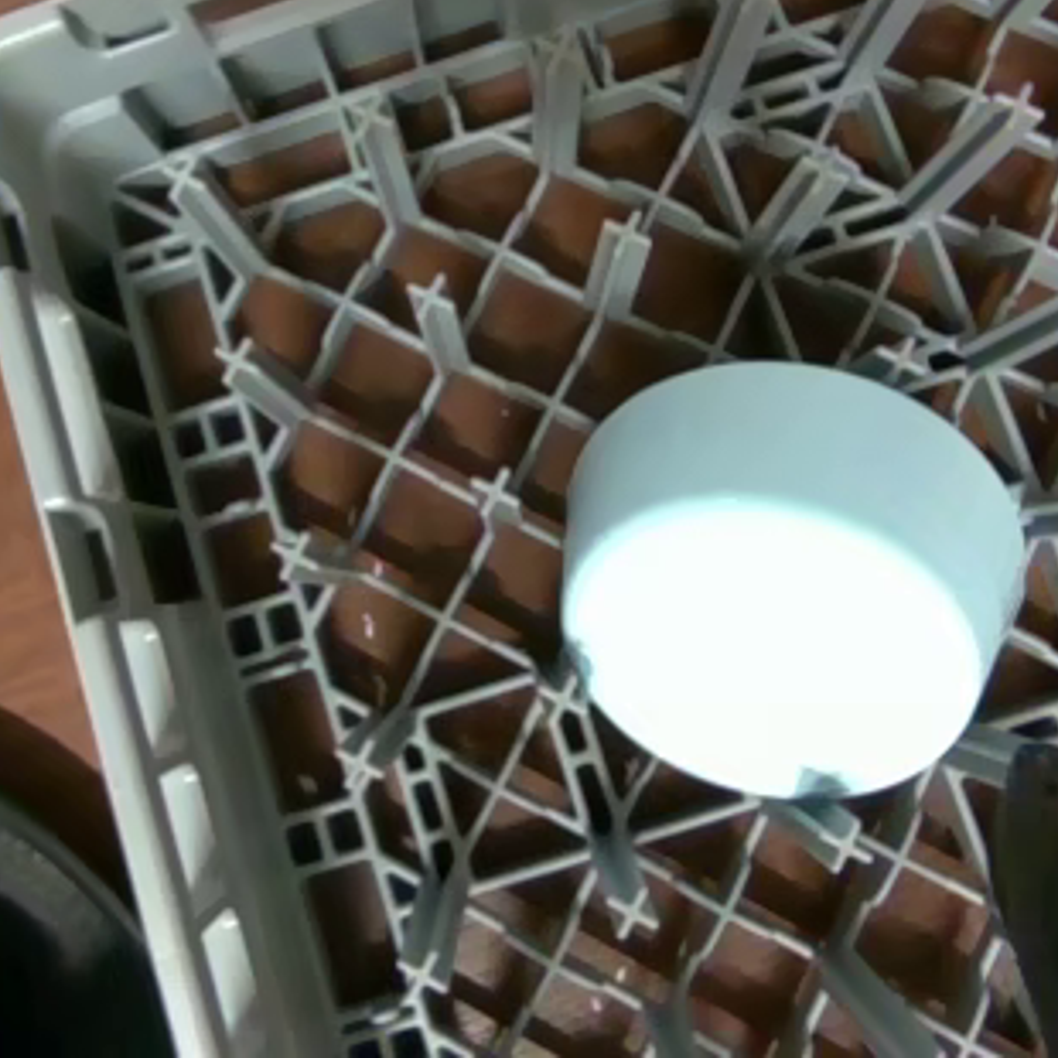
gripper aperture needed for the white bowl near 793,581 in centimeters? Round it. 10
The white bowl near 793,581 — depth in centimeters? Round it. 25
